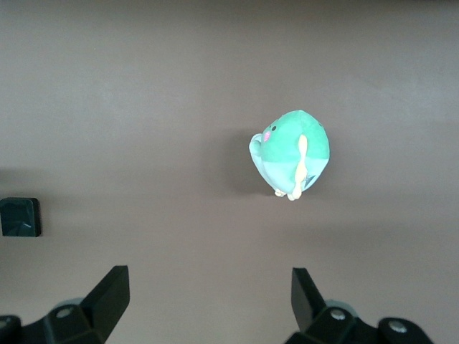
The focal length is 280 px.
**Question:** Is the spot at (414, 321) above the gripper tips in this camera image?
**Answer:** No.

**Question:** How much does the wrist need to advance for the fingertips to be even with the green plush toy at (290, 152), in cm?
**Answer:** 23.4 cm.

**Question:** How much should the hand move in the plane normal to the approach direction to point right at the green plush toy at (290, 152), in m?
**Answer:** Right: 0.097 m, then up: 0.062 m.

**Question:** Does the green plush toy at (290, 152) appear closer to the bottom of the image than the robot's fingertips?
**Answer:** No.

